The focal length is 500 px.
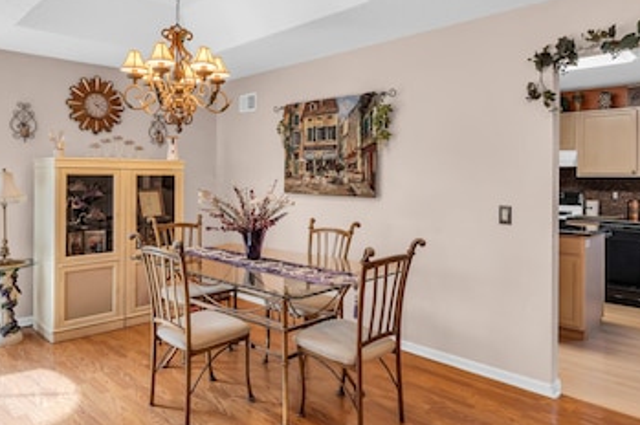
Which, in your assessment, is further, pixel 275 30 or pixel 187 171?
pixel 187 171

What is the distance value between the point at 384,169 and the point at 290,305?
1.58 m

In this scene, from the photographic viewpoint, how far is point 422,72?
3763 millimetres

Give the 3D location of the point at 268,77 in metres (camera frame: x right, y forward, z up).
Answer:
(-0.54, 5.01, 1.38)

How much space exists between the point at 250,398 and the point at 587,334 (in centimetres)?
296

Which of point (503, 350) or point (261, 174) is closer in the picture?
point (503, 350)

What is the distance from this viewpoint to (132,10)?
378 centimetres

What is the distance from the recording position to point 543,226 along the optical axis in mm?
3219

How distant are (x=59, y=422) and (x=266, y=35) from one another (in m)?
2.90

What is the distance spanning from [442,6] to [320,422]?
261 centimetres

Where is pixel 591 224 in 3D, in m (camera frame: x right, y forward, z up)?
(2.94, 5.75, -0.11)

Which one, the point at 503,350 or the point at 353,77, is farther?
the point at 353,77

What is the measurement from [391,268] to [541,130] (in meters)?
1.43

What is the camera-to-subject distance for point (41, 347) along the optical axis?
12.5 feet

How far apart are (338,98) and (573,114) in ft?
10.4

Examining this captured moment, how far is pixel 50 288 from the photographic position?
3967 mm

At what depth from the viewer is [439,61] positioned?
12.0ft

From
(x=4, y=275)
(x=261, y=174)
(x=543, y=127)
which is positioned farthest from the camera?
(x=261, y=174)

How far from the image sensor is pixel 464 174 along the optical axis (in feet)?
11.7

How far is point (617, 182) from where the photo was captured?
5.97 m

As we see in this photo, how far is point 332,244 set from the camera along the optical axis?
4.31 metres

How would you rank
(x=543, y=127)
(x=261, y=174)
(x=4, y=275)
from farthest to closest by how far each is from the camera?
1. (x=261, y=174)
2. (x=4, y=275)
3. (x=543, y=127)

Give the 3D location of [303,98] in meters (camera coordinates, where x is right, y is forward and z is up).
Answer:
(-0.17, 4.66, 1.08)
